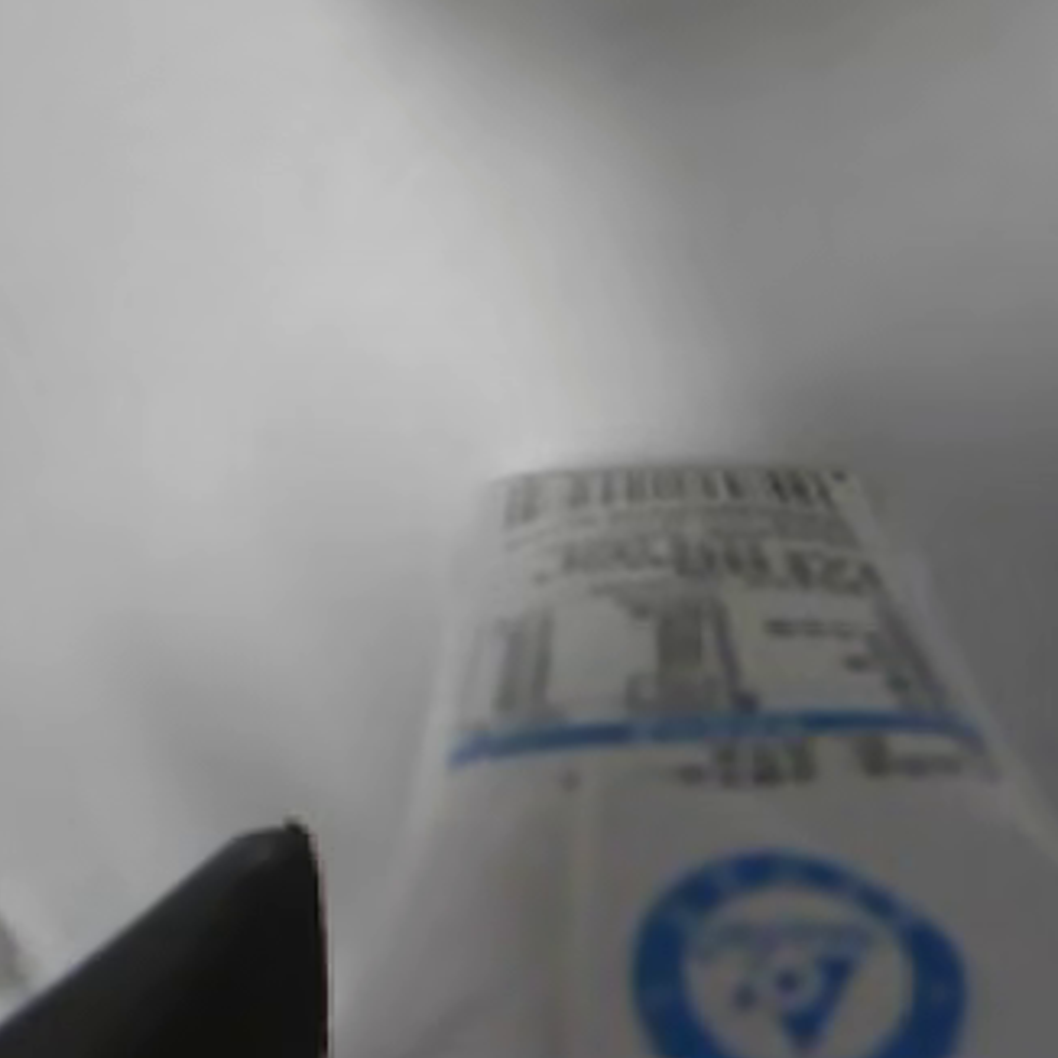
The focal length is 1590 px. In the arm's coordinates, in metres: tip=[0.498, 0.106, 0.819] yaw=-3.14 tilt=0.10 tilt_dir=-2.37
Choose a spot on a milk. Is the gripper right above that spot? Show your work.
Milk: pixel (748, 900)
Going straight down, the gripper lands at: (692, 672)
Gap right in the picture: about -0.004 m
Gap up in the picture: about 0.027 m (as if seen from straight overhead; perspective puts the point's pixel below the landing spot)
Picture right, in the arm's axes = (cos(yaw), sin(yaw)) = (cos(-3.14), sin(-3.14)) = (-1.000, -0.002)
Picture up, in the arm's axes = (-sin(yaw), cos(yaw)) = (0.002, -1.000)
Move = gap right * picture right + gap up * picture up = -0.004 * (-1.000, -0.002) + 0.027 * (0.002, -1.000) = (0.004, -0.027) m
New position = tip + move = (0.498, 0.106) + (0.004, -0.027) = (0.502, 0.079) m
Length of the move = sqrt(0.004^2 + (-0.027)^2) = 0.027 m
Lined up (within 0.02 m)? 0.027 >= 0.02, so no
